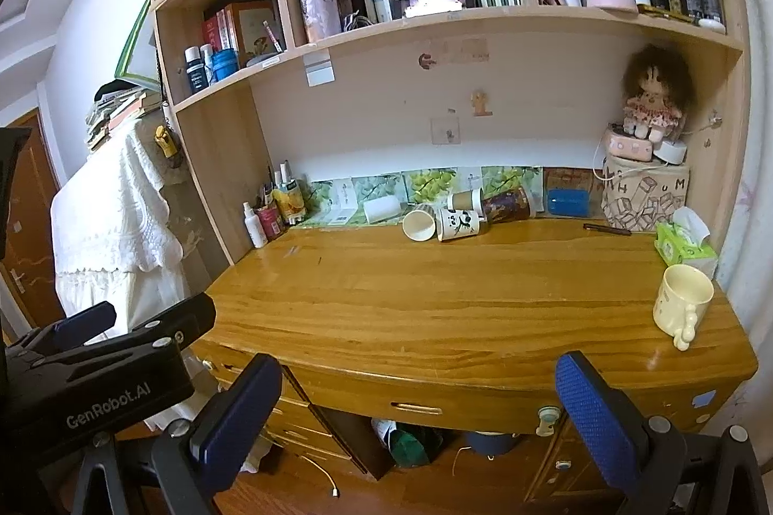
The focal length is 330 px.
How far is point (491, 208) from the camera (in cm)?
73.6
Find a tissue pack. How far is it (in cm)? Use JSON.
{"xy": [673, 243], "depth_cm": 49.0}
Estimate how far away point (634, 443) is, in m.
0.06
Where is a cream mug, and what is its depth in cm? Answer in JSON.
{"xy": [685, 310], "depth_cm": 35.3}
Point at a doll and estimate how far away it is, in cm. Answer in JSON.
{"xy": [658, 84], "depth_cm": 48.0}
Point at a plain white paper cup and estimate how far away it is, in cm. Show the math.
Pixel: (418, 223)
Edge pixels: (412, 210), (427, 240)
Span in pixels = √((427 - 412)² + (240 - 210)²) = 34 px
Physical span ≈ 7.5 cm
Distance = focal length × physical span / span in pixels = 330 × 7.5 / 34 = 72.8 cm
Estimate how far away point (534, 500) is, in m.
0.78
